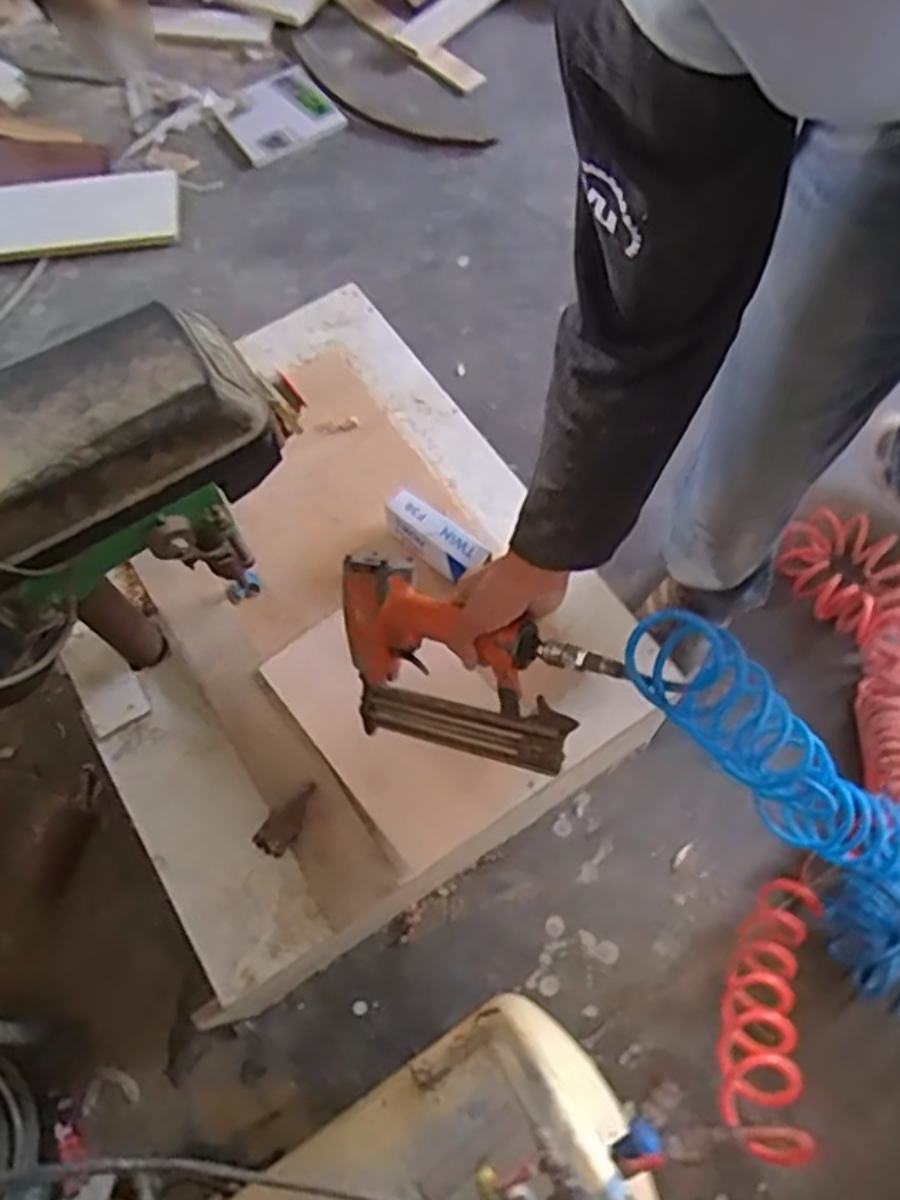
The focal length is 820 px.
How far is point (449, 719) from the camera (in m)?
0.713
